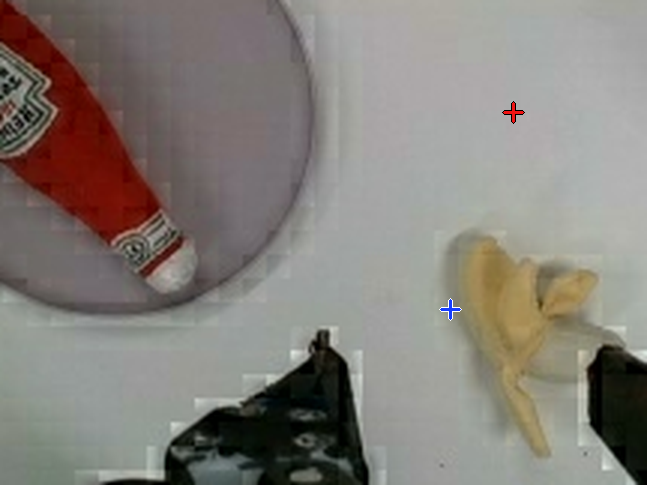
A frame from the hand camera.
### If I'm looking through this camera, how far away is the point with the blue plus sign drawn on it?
57.7 cm

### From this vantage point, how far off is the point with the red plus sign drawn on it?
57.8 cm

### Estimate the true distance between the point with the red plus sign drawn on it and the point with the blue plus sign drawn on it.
12.9 cm

